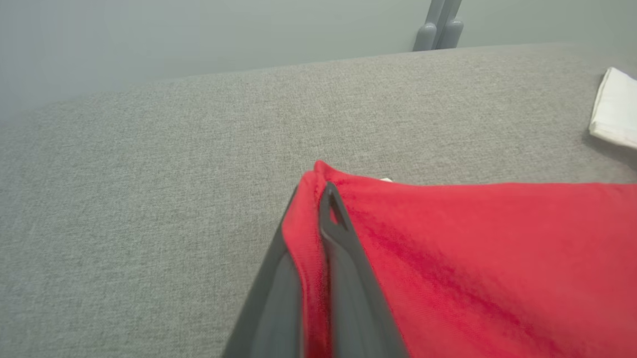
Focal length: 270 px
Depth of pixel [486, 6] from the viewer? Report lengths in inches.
20.8 in

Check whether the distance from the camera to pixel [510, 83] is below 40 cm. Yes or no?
Yes

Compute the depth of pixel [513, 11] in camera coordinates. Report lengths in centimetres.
54.5 cm

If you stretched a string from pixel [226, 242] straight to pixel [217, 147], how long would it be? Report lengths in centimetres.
7.3 cm

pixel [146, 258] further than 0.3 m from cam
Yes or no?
No

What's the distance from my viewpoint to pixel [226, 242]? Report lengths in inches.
5.8 in

